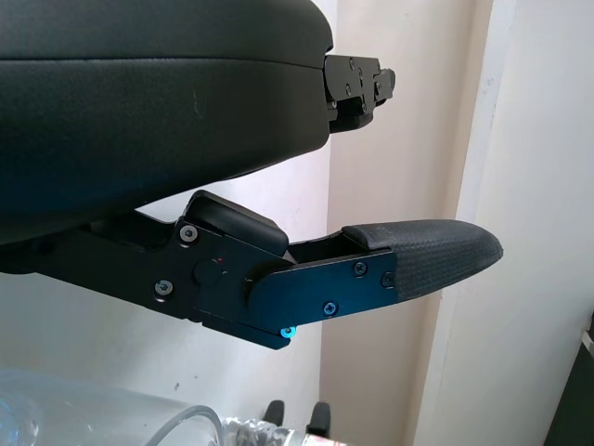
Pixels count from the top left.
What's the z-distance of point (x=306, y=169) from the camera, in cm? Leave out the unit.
50.7
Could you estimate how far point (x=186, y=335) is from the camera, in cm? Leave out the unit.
25.1
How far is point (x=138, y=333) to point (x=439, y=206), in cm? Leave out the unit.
59.0
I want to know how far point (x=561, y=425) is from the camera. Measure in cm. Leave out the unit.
76.3
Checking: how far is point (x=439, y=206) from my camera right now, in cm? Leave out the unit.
66.8
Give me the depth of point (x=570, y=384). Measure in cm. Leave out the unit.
75.0
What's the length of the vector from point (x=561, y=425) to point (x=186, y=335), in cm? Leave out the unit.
88.9
